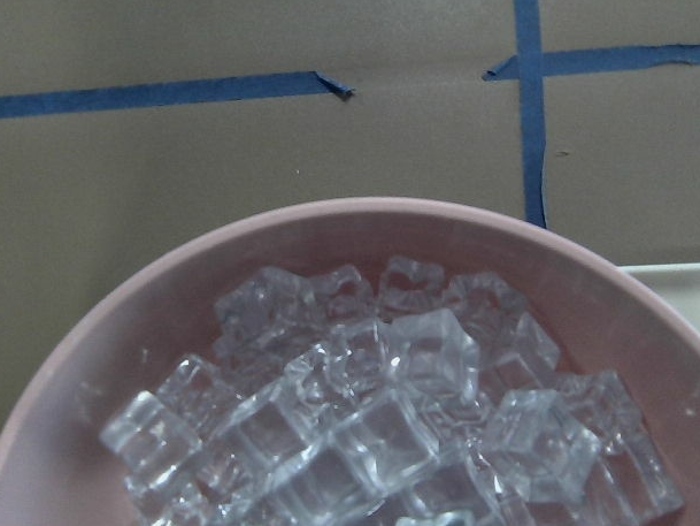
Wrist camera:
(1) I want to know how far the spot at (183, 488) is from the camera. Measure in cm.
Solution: 17.3
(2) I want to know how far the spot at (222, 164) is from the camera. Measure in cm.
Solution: 23.1
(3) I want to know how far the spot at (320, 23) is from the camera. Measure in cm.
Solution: 22.8
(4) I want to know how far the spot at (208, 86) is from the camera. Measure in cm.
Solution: 23.2
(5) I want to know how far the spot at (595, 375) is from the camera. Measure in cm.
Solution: 16.4
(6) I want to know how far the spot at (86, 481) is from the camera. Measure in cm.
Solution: 16.3
